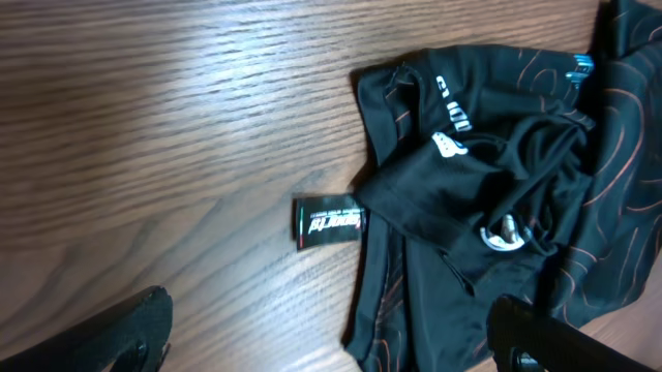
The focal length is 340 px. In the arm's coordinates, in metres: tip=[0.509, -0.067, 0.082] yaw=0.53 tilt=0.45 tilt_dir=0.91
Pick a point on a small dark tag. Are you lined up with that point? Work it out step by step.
Small dark tag: pixel (329, 215)
Going straight down, the gripper lands at: (259, 206)
Gap right in the image ≈ 0.039 m
Gap up in the image ≈ -0.010 m
Image right, in the arm's axes = (cos(yaw), sin(yaw)) = (cos(0.53), sin(0.53)) = (0.863, 0.506)
Image up, in the arm's axes = (-sin(yaw), cos(yaw)) = (-0.506, 0.863)
Move = gap right × image right + gap up × image up = 0.039 × (0.863, 0.506) + (-0.010) × (-0.506, 0.863) = (0.039, 0.011) m
Goal = tip + move = (0.509, -0.067) + (0.039, 0.011) = (0.548, -0.056) m
Distance to move = √(0.039² + 0.011²) = 0.041 m
Lined up (within 0.02 m)? 0.041 ≥ 0.02, so no
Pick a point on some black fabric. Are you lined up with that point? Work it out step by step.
Black fabric: pixel (564, 197)
Going straight down, the gripper lands at: (259, 206)
Gap right in the image ≈ 0.208 m
Gap up in the image ≈ -0.014 m (as if seen from straight overhead; perspective puts the point's pixel above the landing spot)
Image right, in the arm's axes = (cos(yaw), sin(yaw)) = (cos(0.53), sin(0.53)) = (0.863, 0.506)
Image up, in the arm's axes = (-sin(yaw), cos(yaw)) = (-0.506, 0.863)
Move = gap right × image right + gap up × image up = 0.208 × (0.863, 0.506) + (-0.014) × (-0.506, 0.863) = (0.187, 0.093) m
Goal = tip + move = (0.509, -0.067) + (0.187, 0.093) = (0.696, 0.026) m
Distance to move = √(0.187² + 0.093²) = 0.209 m
Lined up (within 0.02 m)? 0.209 ≥ 0.02, so no
